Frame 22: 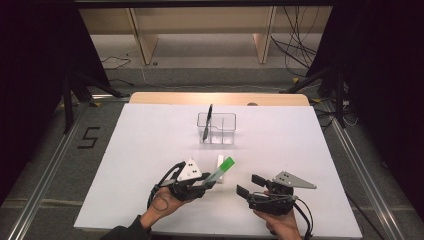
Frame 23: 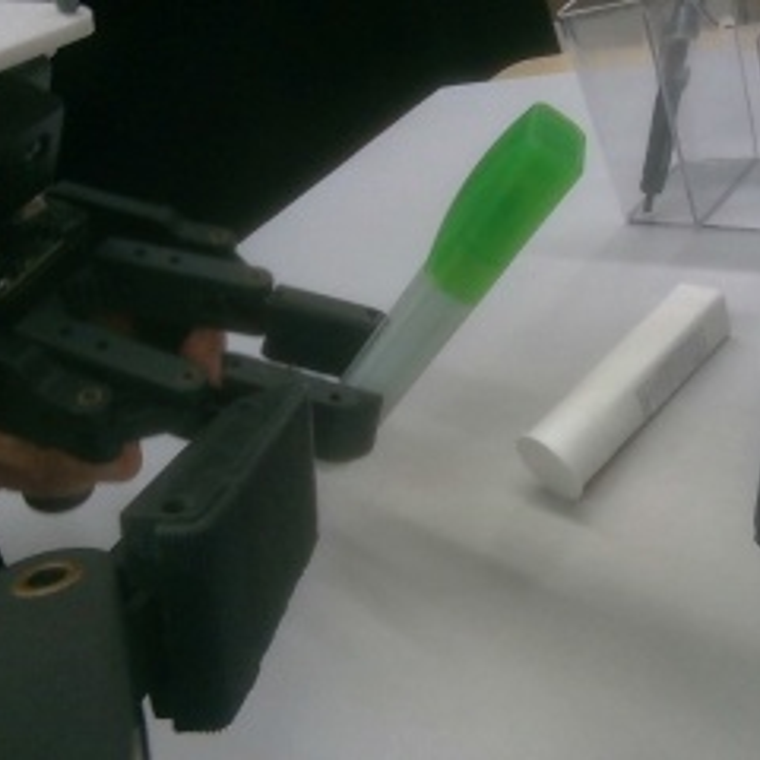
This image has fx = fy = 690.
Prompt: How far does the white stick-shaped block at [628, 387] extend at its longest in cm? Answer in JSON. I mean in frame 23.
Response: {"answer_cm": 9.2}

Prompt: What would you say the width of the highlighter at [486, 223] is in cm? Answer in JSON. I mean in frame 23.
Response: {"answer_cm": 1.6}

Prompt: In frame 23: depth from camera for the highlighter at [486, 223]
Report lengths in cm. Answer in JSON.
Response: {"answer_cm": 14.1}

